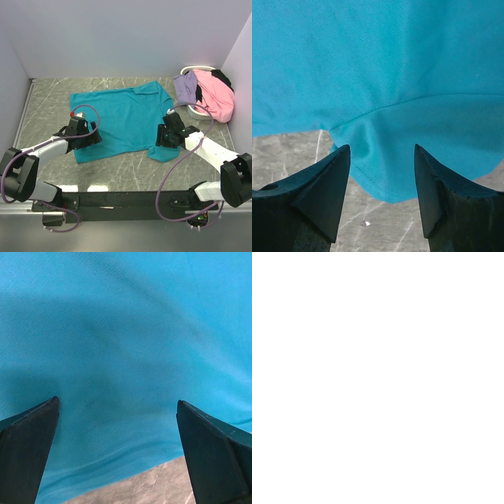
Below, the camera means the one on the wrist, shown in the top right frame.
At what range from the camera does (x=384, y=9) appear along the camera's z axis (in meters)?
0.155

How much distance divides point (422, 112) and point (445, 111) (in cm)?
2.0

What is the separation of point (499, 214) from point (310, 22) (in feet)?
0.620

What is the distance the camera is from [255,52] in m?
0.200

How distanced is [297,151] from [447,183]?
19.6 cm

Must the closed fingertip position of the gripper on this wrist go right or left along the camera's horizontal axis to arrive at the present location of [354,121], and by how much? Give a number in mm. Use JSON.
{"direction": "left", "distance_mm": 25}

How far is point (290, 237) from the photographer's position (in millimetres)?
67

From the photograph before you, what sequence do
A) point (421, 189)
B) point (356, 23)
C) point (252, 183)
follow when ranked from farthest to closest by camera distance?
point (252, 183) > point (356, 23) > point (421, 189)

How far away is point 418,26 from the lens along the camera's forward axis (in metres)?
0.153

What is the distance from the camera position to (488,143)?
0.570ft

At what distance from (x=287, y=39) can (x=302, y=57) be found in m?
0.020

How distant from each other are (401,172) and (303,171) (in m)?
0.125

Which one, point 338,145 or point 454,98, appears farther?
point 338,145

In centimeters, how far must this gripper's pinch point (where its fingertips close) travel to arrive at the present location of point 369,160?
6.1

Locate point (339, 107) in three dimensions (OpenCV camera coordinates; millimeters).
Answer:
(-37, -17, 199)

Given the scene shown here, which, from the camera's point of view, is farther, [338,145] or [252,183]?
[252,183]

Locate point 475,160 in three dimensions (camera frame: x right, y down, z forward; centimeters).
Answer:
(8.8, 3.1, 18.3)

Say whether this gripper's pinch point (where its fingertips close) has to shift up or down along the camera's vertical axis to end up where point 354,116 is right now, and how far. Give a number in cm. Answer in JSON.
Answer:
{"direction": "up", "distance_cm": 2.6}

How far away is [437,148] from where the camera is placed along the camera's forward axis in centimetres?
18.7

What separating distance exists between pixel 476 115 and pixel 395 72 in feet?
0.251

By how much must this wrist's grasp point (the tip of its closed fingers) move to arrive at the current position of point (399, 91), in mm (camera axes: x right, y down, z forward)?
(17, -47, 28)

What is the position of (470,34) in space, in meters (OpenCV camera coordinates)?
(0.068, -0.066, 0.146)

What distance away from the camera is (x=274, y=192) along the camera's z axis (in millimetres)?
69

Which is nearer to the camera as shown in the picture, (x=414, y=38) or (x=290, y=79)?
(x=414, y=38)

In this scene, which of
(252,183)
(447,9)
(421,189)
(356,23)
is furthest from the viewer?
(252,183)

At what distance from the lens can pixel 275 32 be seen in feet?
0.612

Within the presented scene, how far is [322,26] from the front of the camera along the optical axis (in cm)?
17.3
